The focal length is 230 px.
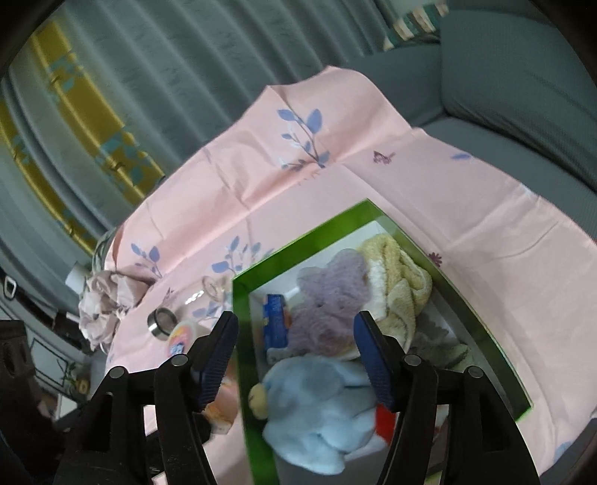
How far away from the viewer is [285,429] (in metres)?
0.134

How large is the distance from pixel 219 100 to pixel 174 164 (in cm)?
35.2

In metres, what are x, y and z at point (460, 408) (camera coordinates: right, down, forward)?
(0.054, 0.050, 0.048)

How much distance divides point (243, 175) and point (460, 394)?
581 mm

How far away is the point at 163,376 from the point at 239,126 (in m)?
0.611

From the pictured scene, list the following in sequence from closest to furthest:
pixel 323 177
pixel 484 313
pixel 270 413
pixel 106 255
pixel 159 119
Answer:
pixel 270 413 < pixel 484 313 < pixel 323 177 < pixel 106 255 < pixel 159 119

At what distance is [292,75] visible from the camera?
2.544 feet

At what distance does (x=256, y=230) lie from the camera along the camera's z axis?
474mm

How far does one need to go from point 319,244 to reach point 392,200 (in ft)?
0.516

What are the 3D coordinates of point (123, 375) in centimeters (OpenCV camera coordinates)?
(-6.4, 4.4, 5.8)

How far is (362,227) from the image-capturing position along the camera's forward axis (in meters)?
0.280

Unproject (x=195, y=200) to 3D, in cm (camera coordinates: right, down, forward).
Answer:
(-26.8, -14.5, 55.7)

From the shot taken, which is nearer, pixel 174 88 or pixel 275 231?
pixel 275 231

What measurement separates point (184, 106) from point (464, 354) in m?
1.111

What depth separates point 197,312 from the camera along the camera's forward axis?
0.411 metres

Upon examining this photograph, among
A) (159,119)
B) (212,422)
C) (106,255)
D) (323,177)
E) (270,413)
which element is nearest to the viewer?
(270,413)

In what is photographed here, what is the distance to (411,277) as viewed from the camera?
0.601 feet

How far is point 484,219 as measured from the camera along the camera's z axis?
9.33 inches

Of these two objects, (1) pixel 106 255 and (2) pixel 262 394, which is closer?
(2) pixel 262 394

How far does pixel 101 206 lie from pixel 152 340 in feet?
2.807

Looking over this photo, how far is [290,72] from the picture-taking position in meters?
0.766

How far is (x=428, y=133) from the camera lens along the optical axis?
43.4 centimetres
